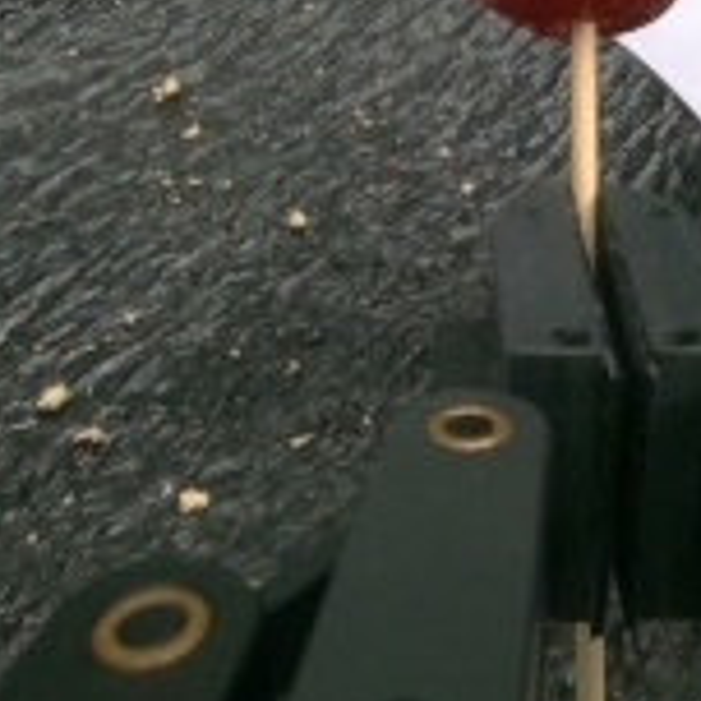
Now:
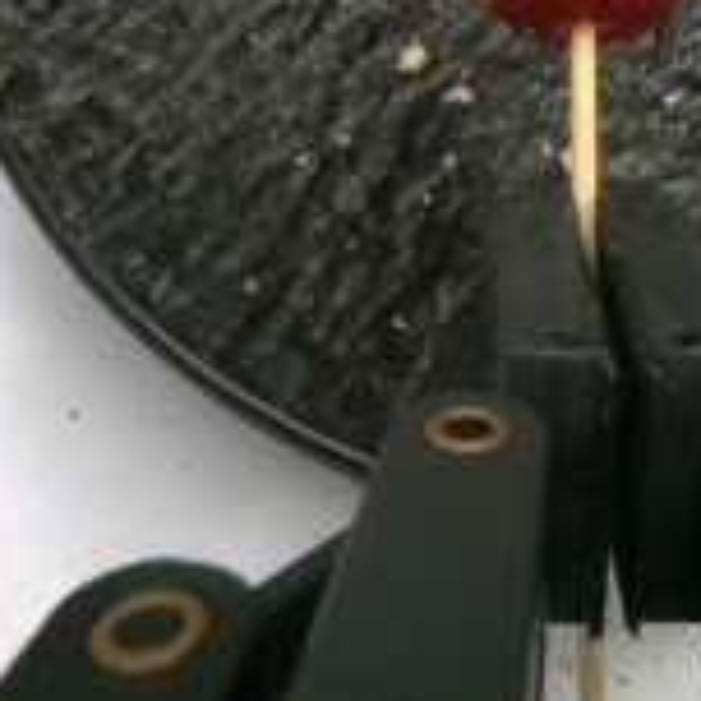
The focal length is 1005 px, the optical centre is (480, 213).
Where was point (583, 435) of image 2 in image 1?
on the gripper
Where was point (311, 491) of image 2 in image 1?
out of view
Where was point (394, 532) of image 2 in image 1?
on the gripper
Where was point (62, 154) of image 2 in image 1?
out of view
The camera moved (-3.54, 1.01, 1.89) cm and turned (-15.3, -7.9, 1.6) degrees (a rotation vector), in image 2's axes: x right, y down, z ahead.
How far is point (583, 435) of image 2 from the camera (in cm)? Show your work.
In image 1: it moves with the camera, so can't triangulate
Depth: about 7.9 cm
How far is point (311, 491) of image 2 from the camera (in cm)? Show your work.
In image 1: out of view, so can't triangulate
Depth: about 13.6 cm
